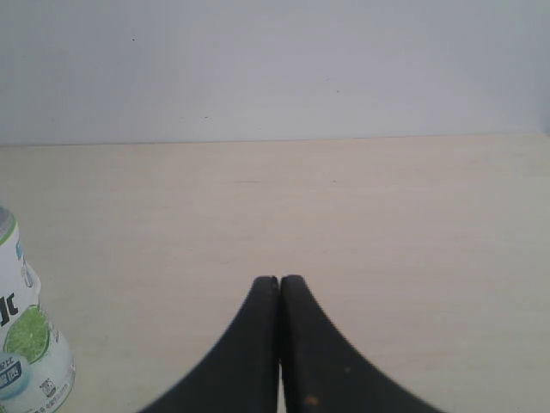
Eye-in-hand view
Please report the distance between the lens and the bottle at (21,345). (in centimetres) Roughly 27 cm.
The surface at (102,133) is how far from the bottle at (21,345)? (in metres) Looks like 0.52 m.
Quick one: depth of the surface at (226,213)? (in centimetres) Somewhere near 55 cm.
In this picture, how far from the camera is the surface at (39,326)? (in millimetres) I'd say 285 mm.
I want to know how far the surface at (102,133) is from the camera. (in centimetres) Somewhere near 74 cm.
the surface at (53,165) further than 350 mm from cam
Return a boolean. True
